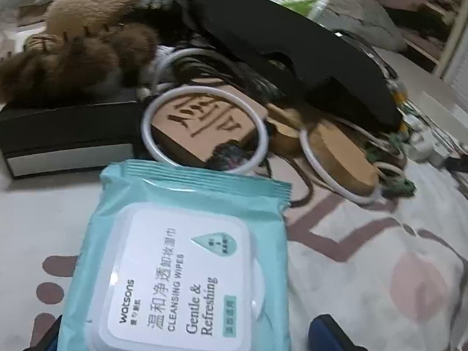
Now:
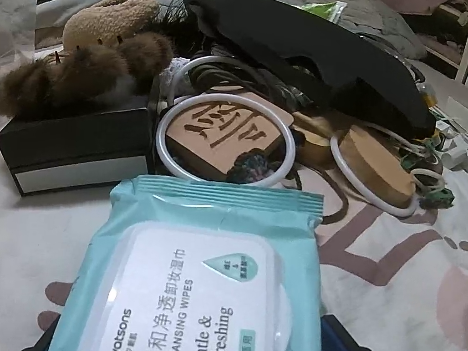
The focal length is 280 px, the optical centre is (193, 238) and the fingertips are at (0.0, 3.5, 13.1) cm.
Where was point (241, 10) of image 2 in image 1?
[225, 5]
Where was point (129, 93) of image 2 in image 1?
[118, 84]
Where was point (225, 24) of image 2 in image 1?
[209, 19]
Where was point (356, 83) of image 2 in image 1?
[328, 81]
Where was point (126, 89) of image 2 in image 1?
[115, 80]
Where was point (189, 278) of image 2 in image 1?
[180, 253]
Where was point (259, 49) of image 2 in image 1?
[238, 44]
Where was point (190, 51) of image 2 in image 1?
[173, 40]
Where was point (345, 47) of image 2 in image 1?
[320, 44]
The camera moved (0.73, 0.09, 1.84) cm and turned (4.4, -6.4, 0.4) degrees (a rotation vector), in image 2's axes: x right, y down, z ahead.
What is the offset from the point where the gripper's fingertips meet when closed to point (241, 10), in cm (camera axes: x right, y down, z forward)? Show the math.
Match in image 1: (225, 5)
Lens distortion: too large to triangulate
Estimated depth ~ 17.2 cm
Right of the camera ~ 3.9 cm
Down from the camera ~ -18.9 cm
Offset = (right, down, depth) - fingertips = (3.9, -18.9, 17.2) - (0.0, 3.5, 13.1) = (3.9, -22.4, 4.1) cm
If I closed now, would that point be between the fingertips? no
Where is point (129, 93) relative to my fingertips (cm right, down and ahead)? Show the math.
Match in image 1: (118, 84)
Lens distortion: too large to triangulate
Estimated depth ~ 14.2 cm
Right of the camera ~ -3.7 cm
Down from the camera ~ -8.3 cm
Offset = (right, down, depth) - fingertips = (-3.7, -8.3, 14.2) - (0.0, 3.5, 13.1) = (-3.7, -11.8, 1.1) cm
If I closed now, would that point be between the fingertips? no
